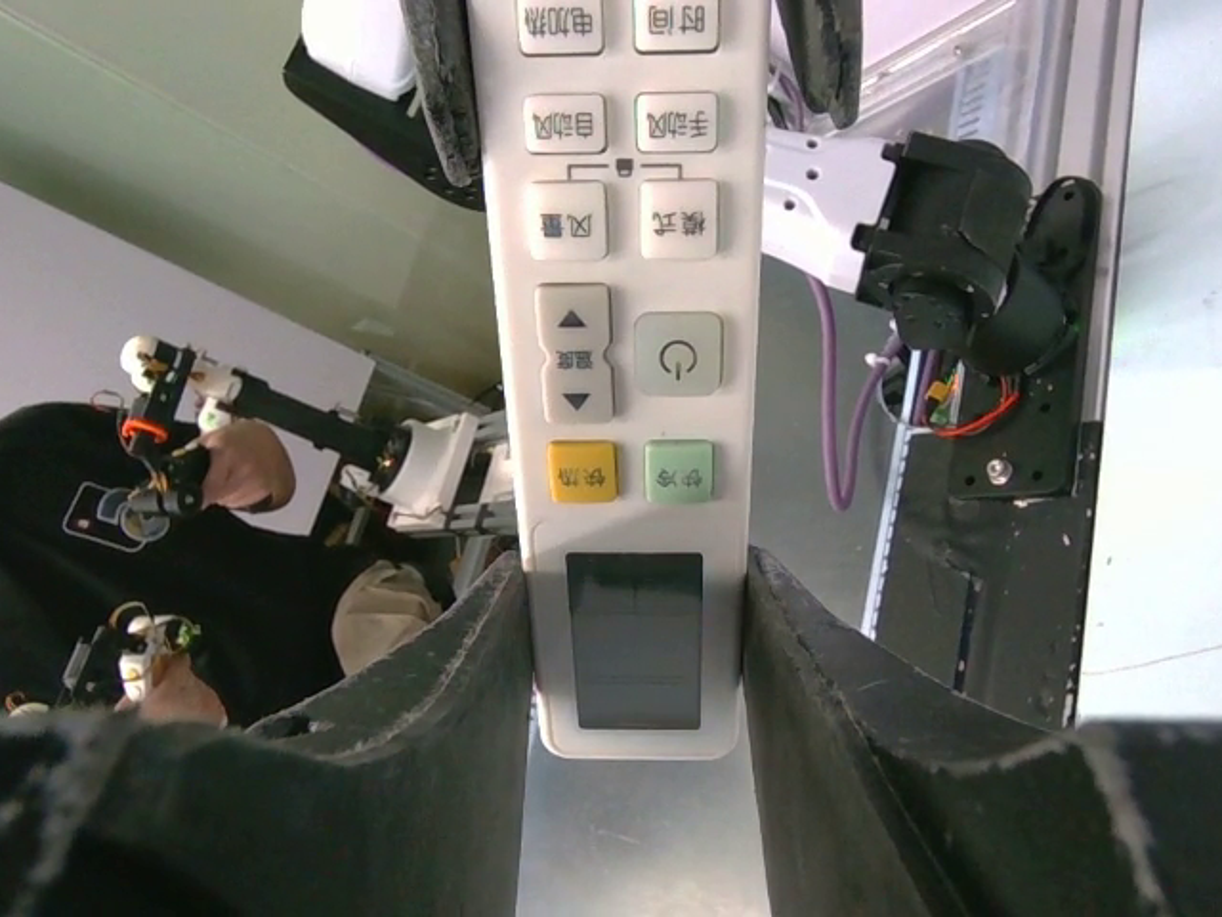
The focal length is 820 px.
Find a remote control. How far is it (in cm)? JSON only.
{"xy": [617, 81], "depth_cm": 9.8}
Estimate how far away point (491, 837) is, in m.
0.089
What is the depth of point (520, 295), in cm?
10.9
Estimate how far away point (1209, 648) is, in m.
0.355
